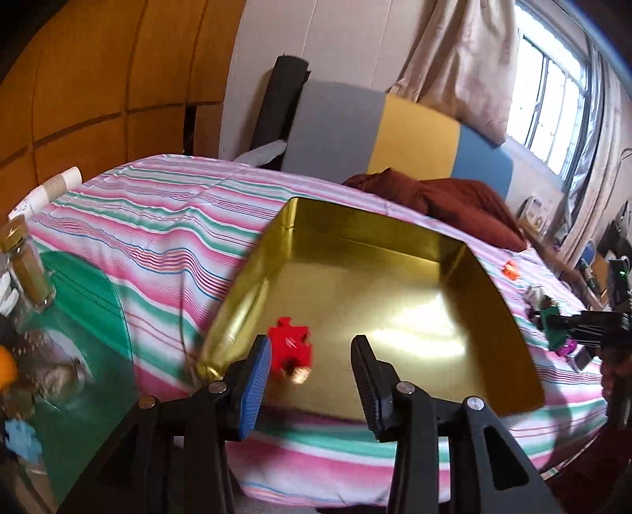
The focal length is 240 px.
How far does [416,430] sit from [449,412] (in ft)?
0.067

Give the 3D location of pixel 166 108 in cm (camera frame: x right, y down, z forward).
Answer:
(-58.9, -68.3, 68.5)

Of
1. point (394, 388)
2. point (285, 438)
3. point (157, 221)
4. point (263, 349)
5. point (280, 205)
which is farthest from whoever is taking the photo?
point (280, 205)

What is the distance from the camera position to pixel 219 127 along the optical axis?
1.168 metres

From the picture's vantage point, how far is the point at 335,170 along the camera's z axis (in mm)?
989

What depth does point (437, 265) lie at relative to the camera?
342 millimetres

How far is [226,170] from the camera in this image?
0.516m

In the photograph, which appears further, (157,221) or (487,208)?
(487,208)

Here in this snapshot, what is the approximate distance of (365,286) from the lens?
275mm

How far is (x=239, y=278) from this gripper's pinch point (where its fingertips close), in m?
0.079

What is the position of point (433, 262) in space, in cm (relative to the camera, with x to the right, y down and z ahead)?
(19.3, -2.1, 34.5)

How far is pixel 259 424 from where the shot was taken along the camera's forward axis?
0.140 m

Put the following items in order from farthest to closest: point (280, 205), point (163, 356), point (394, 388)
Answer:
point (280, 205), point (163, 356), point (394, 388)

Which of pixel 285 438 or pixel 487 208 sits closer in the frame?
pixel 285 438

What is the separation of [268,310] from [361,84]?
4.230 feet

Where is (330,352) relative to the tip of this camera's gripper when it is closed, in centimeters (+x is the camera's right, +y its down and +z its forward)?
(1.7, 3.0, 6.7)

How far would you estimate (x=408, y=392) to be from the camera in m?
0.072

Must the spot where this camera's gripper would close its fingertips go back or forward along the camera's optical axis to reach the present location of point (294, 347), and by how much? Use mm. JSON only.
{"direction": "forward", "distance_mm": 37}

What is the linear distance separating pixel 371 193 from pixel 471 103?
2.804 feet

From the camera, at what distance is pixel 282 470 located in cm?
12.2

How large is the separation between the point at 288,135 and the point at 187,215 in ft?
3.009

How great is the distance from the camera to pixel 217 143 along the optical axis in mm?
1230

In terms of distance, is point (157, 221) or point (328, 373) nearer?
point (328, 373)

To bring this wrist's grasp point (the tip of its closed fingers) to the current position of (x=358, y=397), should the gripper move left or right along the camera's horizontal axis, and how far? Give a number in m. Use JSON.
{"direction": "right", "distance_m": 0.038}

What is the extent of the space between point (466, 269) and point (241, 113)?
1.399 metres

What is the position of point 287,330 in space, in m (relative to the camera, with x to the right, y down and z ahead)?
(-0.017, 0.041, 0.178)

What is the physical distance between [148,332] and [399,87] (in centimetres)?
137.7
